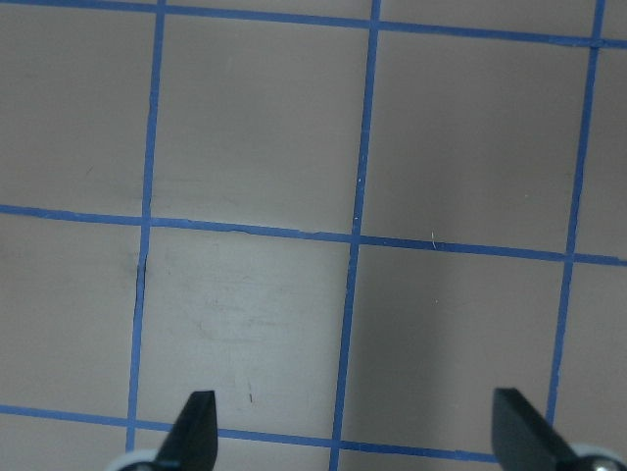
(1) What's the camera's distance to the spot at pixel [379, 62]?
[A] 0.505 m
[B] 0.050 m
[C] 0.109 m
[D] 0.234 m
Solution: [A] 0.505 m
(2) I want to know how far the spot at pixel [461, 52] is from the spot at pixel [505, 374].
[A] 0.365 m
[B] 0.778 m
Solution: [A] 0.365 m
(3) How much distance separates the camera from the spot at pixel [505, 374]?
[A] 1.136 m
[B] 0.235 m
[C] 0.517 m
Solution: [C] 0.517 m
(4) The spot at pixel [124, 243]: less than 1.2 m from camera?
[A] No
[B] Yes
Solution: [B] Yes
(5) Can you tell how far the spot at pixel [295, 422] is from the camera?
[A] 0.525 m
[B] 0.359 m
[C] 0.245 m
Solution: [A] 0.525 m
